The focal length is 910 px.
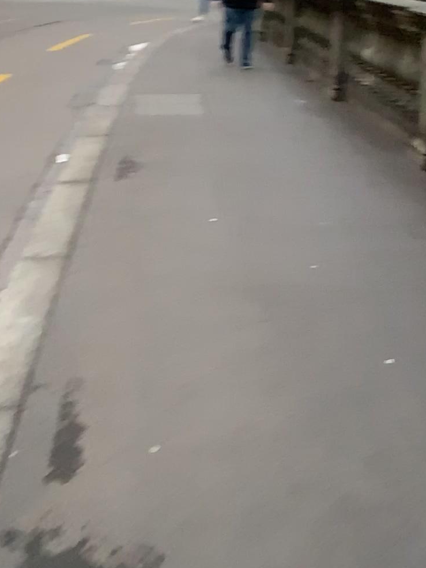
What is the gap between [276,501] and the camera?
8.34ft

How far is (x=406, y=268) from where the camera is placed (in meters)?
4.21

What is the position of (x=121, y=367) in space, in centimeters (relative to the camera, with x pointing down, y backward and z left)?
(30, -335, 33)

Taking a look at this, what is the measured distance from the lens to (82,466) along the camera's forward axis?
273 cm

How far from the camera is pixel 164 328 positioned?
3666 mm

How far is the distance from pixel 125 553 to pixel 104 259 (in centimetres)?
224

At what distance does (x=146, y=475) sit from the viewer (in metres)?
2.68

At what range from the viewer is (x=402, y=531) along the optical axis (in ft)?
7.83

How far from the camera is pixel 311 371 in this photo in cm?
328

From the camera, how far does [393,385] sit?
125 inches

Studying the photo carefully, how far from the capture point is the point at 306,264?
430cm

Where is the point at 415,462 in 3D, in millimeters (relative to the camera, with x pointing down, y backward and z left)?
(524, -2694, -593)

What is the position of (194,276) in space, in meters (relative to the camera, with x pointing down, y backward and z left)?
(-0.03, -4.18, 0.08)
